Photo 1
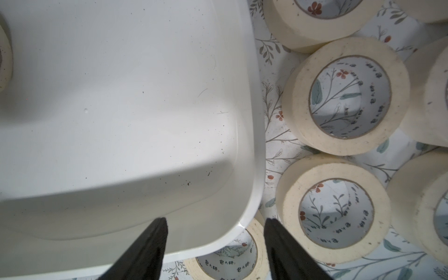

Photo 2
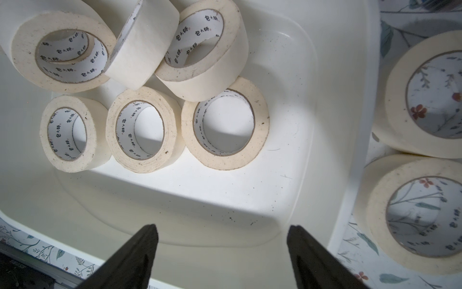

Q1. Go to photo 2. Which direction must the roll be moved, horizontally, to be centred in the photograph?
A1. Right

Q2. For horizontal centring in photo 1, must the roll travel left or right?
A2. Left

